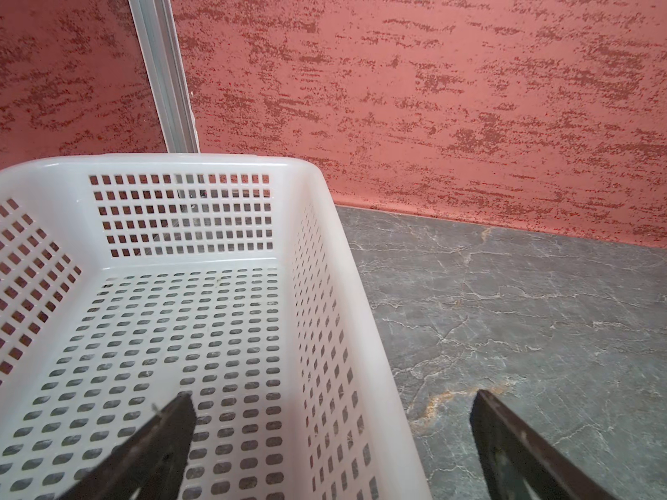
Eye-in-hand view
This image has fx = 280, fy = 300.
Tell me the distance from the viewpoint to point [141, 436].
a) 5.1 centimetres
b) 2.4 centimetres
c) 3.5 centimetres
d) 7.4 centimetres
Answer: d
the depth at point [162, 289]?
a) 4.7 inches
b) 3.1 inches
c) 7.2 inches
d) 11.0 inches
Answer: d
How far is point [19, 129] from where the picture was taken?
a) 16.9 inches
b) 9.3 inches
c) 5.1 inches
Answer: b
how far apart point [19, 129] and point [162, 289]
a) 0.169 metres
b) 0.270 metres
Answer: a
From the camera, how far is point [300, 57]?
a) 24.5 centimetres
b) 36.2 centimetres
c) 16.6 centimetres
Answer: b
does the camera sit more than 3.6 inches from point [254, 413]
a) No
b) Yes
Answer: b
